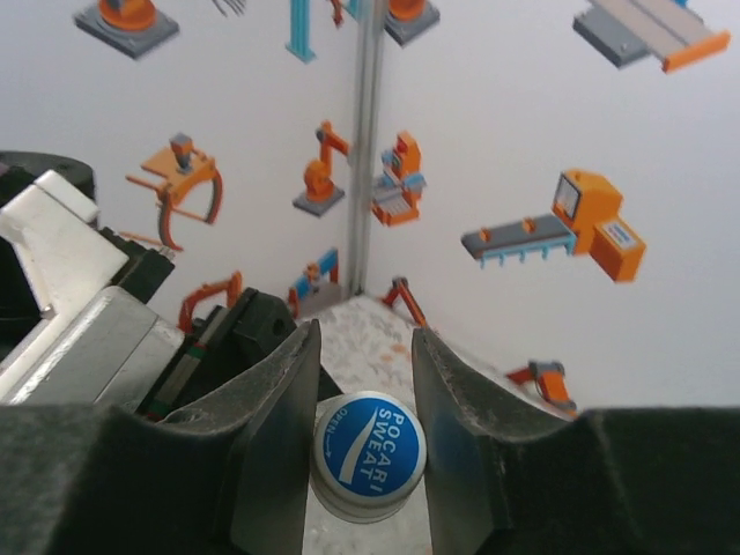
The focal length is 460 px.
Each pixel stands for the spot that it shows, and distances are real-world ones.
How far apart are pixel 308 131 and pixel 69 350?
0.775 meters

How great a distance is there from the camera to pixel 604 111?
59.3 cm

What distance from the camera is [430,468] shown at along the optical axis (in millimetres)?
108

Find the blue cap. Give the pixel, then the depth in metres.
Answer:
(369, 456), 0.110 metres

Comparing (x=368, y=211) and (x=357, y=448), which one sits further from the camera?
(x=368, y=211)

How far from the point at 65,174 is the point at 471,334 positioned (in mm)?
762

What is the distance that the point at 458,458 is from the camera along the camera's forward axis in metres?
0.074

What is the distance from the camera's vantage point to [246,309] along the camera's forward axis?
179 mm

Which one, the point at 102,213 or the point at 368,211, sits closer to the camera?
the point at 102,213

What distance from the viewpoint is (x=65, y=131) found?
1.893 ft

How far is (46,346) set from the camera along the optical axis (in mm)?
105

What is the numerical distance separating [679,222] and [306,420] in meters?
0.606

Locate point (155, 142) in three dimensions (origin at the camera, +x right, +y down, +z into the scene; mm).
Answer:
(-315, -193, 656)

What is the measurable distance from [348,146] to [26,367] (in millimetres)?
846

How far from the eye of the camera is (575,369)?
720 mm

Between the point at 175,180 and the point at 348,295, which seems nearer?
the point at 175,180

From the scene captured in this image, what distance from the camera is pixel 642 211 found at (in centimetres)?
59.0

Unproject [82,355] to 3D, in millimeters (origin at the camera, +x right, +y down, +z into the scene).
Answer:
(-68, 19, 106)
